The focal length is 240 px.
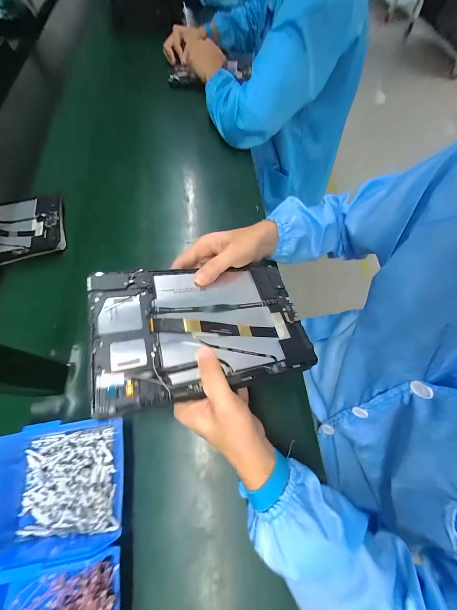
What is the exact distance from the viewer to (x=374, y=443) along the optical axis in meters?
0.32

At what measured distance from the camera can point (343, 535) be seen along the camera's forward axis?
21.6 cm

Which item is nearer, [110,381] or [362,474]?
[110,381]

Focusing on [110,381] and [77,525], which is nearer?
[110,381]

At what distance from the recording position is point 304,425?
341mm

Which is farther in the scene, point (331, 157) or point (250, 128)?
point (331, 157)

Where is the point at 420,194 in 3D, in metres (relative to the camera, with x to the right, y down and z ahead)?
(0.207, -0.119, 0.254)

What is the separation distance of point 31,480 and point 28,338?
26.0 cm

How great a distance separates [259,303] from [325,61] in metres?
0.63

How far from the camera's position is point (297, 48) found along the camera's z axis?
0.49 m

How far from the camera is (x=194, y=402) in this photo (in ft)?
0.79

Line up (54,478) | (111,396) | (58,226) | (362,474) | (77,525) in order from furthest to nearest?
(58,226)
(362,474)
(54,478)
(77,525)
(111,396)

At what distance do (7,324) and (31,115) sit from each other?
1185 millimetres

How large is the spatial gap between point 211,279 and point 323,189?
104.1cm

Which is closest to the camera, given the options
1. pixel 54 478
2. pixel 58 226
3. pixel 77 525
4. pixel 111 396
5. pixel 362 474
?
pixel 111 396

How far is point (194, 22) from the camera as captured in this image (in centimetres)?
102.3

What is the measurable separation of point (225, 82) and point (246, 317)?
1.954 feet

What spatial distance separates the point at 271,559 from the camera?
21.9cm

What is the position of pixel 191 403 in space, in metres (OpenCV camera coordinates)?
(-0.037, 0.099, 0.239)

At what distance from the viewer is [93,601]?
233mm

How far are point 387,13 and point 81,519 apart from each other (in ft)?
10.19

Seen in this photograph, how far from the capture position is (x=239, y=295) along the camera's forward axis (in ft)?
1.00

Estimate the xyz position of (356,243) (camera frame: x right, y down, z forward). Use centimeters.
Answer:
(19.5, -9.4, 36.0)
